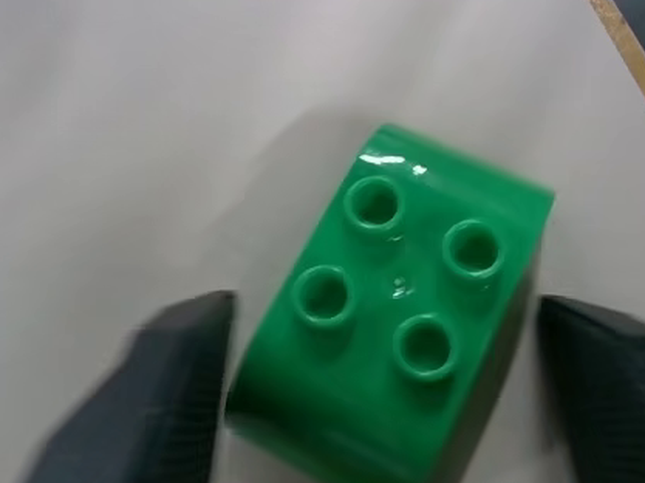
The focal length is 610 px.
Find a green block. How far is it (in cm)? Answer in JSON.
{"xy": [389, 310], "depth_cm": 8.6}
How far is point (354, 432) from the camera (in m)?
0.085
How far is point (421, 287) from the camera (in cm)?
8.7
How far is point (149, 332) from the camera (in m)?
0.079
